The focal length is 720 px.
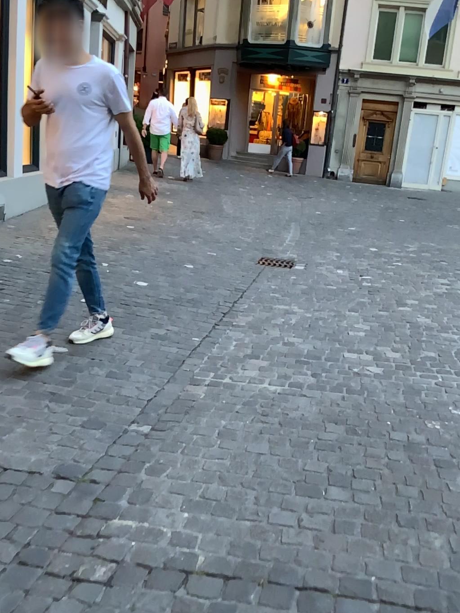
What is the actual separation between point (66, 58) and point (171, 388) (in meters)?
1.64

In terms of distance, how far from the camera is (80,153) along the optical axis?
3493 mm

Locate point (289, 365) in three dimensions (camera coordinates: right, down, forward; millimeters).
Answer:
(328, 325, 3926)

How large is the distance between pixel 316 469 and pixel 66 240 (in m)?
1.68

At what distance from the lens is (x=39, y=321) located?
363cm

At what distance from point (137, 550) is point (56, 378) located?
1458 millimetres

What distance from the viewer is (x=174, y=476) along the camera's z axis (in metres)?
2.60

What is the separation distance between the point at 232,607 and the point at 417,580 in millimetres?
563

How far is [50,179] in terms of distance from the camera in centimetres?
354

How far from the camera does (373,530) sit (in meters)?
2.30

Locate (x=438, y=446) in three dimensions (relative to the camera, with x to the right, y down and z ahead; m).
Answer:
(0.88, 0.59, 2.99)

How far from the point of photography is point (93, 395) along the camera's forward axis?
3276 millimetres

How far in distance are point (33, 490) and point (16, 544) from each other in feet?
1.04

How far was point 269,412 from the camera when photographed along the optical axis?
3.26 metres

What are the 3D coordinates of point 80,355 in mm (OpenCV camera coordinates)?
(-782, 257, 3778)

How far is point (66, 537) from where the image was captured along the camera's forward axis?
2165mm

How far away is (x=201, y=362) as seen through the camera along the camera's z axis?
3.89 m

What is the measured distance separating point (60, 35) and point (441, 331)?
2972mm
